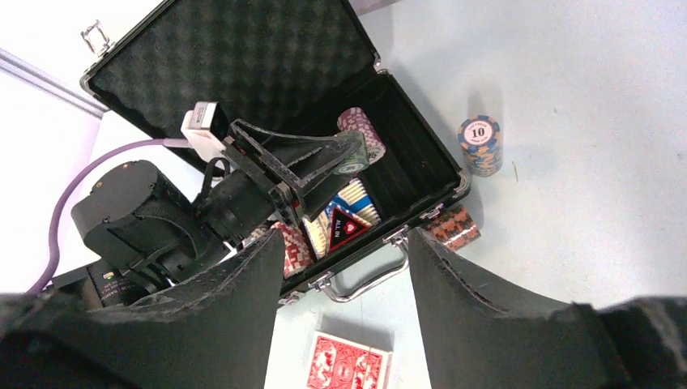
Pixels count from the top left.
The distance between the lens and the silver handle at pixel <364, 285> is 408 mm.
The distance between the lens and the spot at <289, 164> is 313 mm.
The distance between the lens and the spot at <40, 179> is 727 mm.
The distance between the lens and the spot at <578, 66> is 392 mm.
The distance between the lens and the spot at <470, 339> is 74 mm.
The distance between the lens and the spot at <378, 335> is 388 mm.
